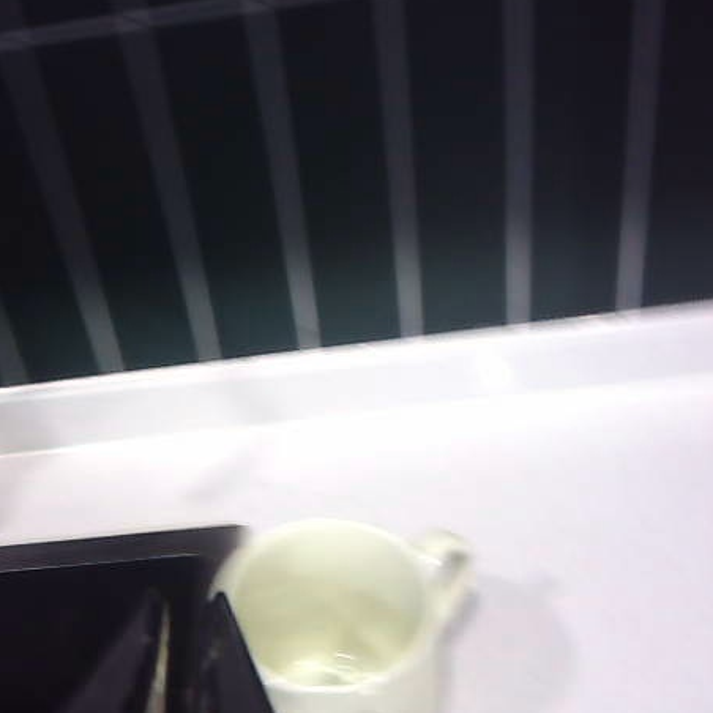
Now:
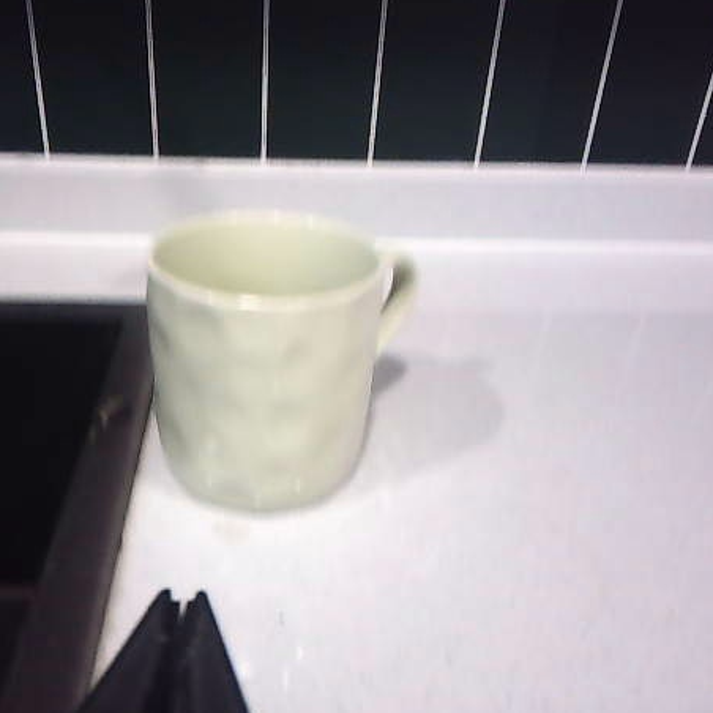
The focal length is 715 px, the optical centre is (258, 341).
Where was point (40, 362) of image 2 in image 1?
[133, 604]
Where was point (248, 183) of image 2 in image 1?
[295, 376]
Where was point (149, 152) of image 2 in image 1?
[203, 358]
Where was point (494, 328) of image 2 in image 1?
[555, 526]
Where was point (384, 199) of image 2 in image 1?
[430, 372]
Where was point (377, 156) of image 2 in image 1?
[419, 333]
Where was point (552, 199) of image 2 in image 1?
[598, 351]
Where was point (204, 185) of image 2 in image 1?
[258, 383]
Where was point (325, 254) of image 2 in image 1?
[381, 558]
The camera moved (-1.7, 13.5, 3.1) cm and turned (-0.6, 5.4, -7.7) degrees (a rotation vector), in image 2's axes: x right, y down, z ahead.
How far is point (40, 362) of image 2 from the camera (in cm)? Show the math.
Match in image 1: (133, 604)
Lens distortion: small
Without the rotation = (133, 604) rotated by (0.6, -5.4, 7.7) degrees = (28, 578)
Parallax in y = 578 − 362 = 216 px
Pixels from centre = 578 − 341 = 237 px
Depth = (focal length × move down − pixels from centre × move ahead) ÷ parallax = (715 × 13.5 − 237 × 3.1) ÷ 216 = (9652.5 − 734.7) ÷ 216 = 8917.8 ÷ 216 = 41.3 cm
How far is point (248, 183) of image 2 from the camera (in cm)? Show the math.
Match in image 1: (295, 376)
Lens distortion: small
Without the rotation = (295, 376) rotated by (0.6, -5.4, 7.7) degrees = (223, 369)
Parallax in y = 369 − 183 = 186 px
Pixels from centre = 369 − 341 = 28 px
Depth = (focal length × move down − pixels from centre × move ahead) ÷ parallax = (715 × 13.5 − 28 × 3.1) ÷ 186 = (9652.5 − 86.8) ÷ 186 = 9565.7 ÷ 186 = 51.4 cm
